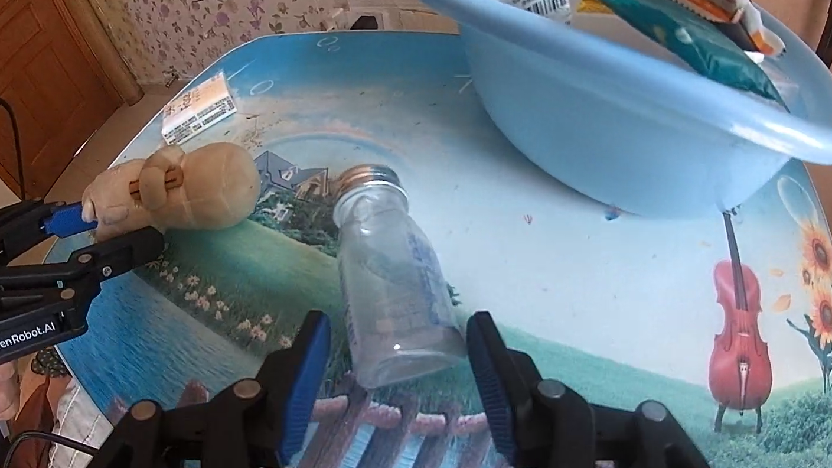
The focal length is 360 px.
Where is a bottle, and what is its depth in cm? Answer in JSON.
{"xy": [404, 333], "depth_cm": 10.4}
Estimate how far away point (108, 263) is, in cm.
12.8
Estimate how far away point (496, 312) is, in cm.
13.5
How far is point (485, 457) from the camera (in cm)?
10.3
